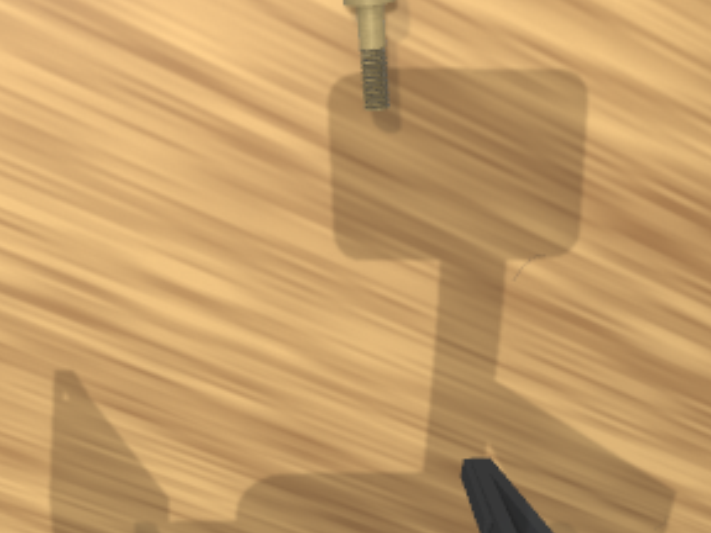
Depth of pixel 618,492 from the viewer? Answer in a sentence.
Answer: Pixel 618,492 sits about 24.7 cm away.
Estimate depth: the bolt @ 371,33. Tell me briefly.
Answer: 16.8 cm.
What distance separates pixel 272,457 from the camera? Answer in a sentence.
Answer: The camera is 22.5 cm from pixel 272,457.
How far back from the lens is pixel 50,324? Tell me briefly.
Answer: Roughly 19.7 cm from the viewpoint.
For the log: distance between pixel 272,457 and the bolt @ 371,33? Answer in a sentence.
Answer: I get 12.1 cm.
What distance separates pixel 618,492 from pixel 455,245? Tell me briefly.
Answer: Just about 9.7 cm.
